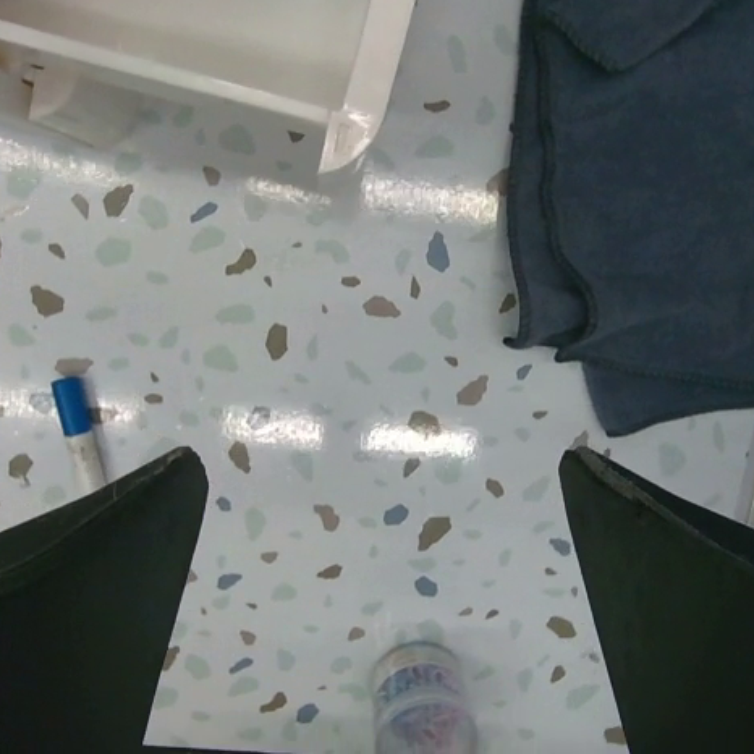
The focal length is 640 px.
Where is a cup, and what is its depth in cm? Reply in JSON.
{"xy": [419, 706], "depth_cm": 34.7}
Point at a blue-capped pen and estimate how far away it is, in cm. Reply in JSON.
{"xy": [75, 423], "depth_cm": 34.9}
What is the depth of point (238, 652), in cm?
39.6
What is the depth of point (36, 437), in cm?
36.3
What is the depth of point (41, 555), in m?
0.081
